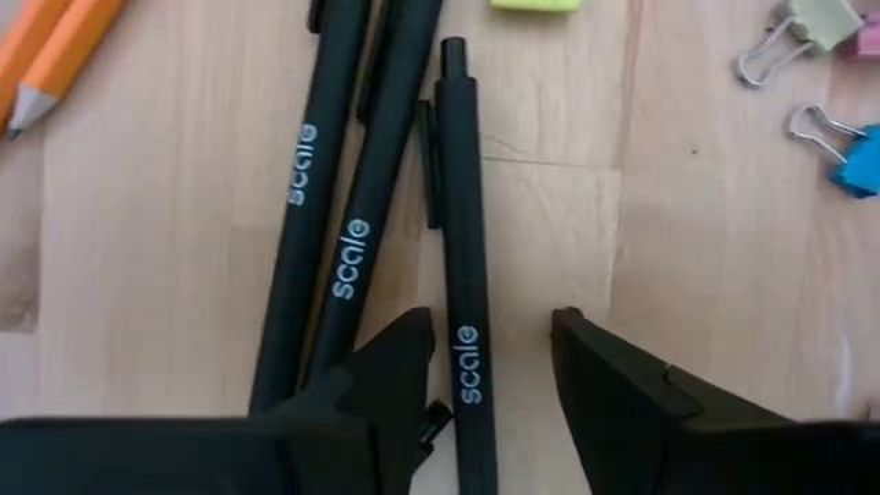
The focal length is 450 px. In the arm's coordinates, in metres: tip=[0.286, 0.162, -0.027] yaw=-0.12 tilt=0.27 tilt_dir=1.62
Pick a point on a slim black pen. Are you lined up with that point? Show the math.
Slim black pen: at (450, 131)
Where the gripper would land: (484, 326)
Error right in the picture: about -0.008 m
Error up in the picture: about 0.044 m
Picture right, in the arm's axes = (cos(yaw), sin(yaw)) = (cos(-0.12), sin(-0.12)) = (0.993, -0.120)
Picture up, in the arm's axes = (-sin(yaw), cos(yaw)) = (0.120, 0.993)
Move = error right * picture right + error up * picture up = -0.008 * (0.993, -0.120) + 0.044 * (0.120, 0.993) = (-0.003, 0.045) m
Goal = tip + move = (0.286, 0.162) + (-0.003, 0.045) = (0.283, 0.207) m
Distance to move = sqrt((-0.003)^2 + 0.045^2) = 0.045 m
Lined up (within 0.02 m)? 0.045 >= 0.02, so no
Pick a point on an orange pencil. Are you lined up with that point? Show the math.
Orange pencil: at (65, 59)
Where the gripper would land: (484, 326)
Error right in the picture: about -0.088 m
Error up in the picture: about 0.060 m
Picture right, in the arm's axes = (cos(yaw), sin(yaw)) = (cos(-0.12), sin(-0.12)) = (0.993, -0.120)
Picture up, in the arm's axes = (-sin(yaw), cos(yaw)) = (0.120, 0.993)
Move = error right * picture right + error up * picture up = -0.088 * (0.993, -0.120) + 0.060 * (0.120, 0.993) = (-0.080, 0.070) m
Goal = tip + move = (0.286, 0.162) + (-0.080, 0.070) = (0.206, 0.232) m
Distance to move = sqrt((-0.080)^2 + 0.070^2) = 0.106 m
Lined up (within 0.02 m)? 0.106 >= 0.02, so no
